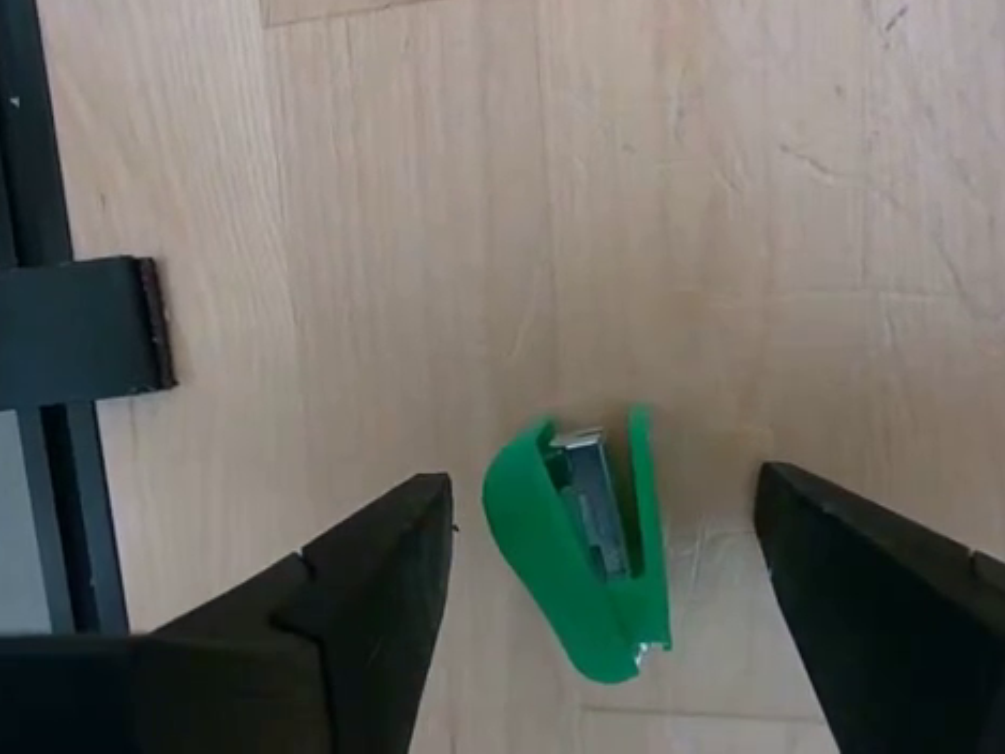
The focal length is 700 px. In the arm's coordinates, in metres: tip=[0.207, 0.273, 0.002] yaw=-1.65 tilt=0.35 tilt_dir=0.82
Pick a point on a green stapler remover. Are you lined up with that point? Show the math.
Green stapler remover: at (588, 545)
Where the gripper would land: (603, 490)
Gap right in the image ≈ -0.001 m
Gap up in the image ≈ -0.005 m
Image right, in the arm's axes = (cos(yaw), sin(yaw)) = (cos(-1.65), sin(-1.65)) = (-0.079, -0.997)
Image up, in the arm's axes = (-sin(yaw), cos(yaw)) = (0.997, -0.079)
Move = gap right × image right + gap up × image up = -0.001 × (-0.079, -0.997) + (-0.005) × (0.997, -0.079) = (-0.005, 0.001) m
New position = tip + move = (0.207, 0.273) + (-0.005, 0.001) = (0.202, 0.274) m
Distance to move = √((-0.005)² + 0.001²) = 0.005 m
Lined up (within 0.02 m)? 0.005 < 0.02, so yes
